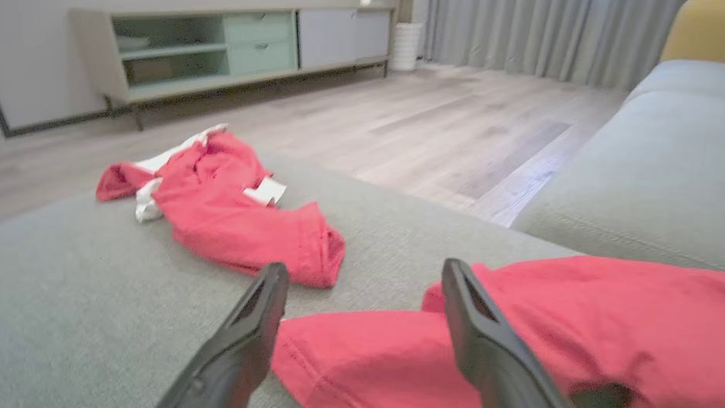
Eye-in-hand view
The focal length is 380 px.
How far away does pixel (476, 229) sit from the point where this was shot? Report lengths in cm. Maybe 36.4 centimetres.
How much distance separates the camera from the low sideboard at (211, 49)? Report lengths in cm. About 194.8 centimetres from the camera.
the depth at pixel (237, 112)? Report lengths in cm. Around 211.6 centimetres.
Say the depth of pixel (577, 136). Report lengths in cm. Somewhere near 187.0 centimetres.
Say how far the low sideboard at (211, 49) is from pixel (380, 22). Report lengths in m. Somewhere around 1.301 metres.
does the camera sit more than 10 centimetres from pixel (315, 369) yes
